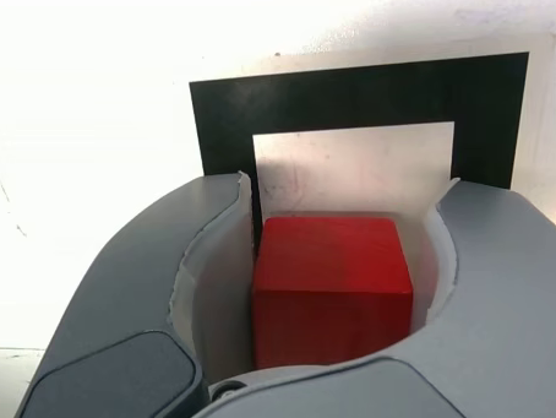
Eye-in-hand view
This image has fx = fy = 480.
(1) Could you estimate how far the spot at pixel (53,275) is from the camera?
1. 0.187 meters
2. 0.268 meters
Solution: 1
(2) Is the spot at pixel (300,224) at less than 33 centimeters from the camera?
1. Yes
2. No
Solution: 1
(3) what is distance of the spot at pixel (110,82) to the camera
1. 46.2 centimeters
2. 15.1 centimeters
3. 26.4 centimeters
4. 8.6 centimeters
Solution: 2
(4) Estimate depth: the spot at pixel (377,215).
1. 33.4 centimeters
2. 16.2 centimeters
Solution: 2
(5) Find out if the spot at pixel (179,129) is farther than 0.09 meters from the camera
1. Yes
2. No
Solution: 1
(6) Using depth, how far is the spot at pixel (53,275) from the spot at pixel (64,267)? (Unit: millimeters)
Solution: 7 millimeters
